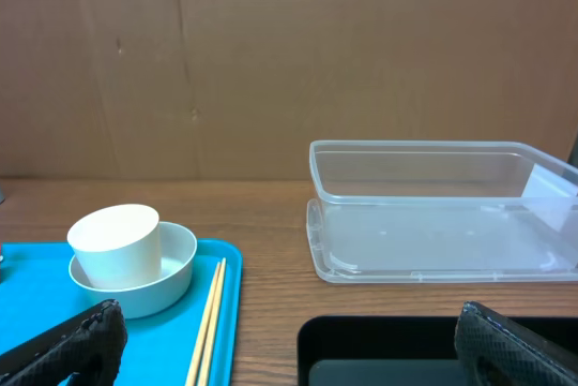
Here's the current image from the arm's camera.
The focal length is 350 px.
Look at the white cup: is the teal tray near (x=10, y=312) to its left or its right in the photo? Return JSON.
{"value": "left"}
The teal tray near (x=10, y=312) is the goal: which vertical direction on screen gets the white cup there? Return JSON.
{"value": "down"}
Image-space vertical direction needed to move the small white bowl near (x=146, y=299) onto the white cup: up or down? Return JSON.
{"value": "up"}
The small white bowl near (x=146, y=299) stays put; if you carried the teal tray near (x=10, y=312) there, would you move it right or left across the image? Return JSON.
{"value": "right"}
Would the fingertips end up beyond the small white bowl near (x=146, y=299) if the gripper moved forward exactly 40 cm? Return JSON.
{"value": true}
